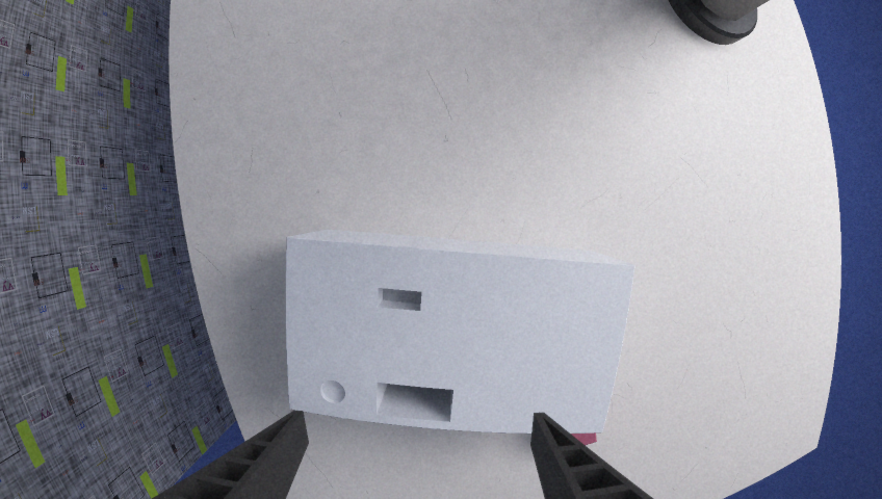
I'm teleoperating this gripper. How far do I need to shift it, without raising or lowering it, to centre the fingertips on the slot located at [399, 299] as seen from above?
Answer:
3.3 centimeters
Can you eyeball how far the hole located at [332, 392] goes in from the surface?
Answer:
0.3 centimeters
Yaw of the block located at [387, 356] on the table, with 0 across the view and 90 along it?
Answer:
4°
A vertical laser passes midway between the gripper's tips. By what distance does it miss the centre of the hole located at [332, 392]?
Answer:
5.8 centimeters
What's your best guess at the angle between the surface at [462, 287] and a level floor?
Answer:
0°
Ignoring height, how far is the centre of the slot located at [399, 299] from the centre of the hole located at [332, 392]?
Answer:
6.6 centimeters
